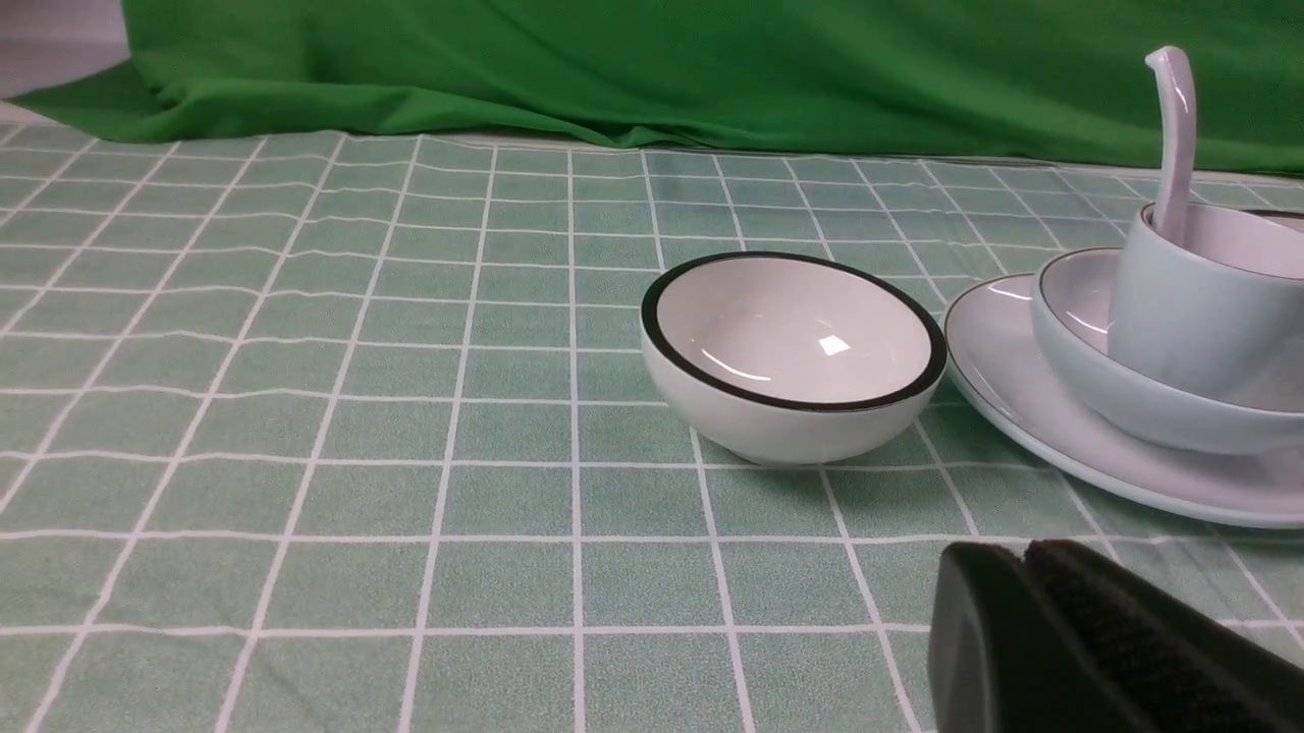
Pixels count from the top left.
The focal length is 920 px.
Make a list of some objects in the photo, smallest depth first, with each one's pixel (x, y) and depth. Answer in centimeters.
white bowl black rim: [935, 368], 32.3 cm
white cup: [1218, 315], 33.2 cm
white spoon: [1171, 66], 34.8 cm
white bowl: [774, 358], 36.9 cm
white bowl: [1072, 293], 40.1 cm
white plate: [996, 361], 40.1 cm
green cloth: [1046, 79], 62.8 cm

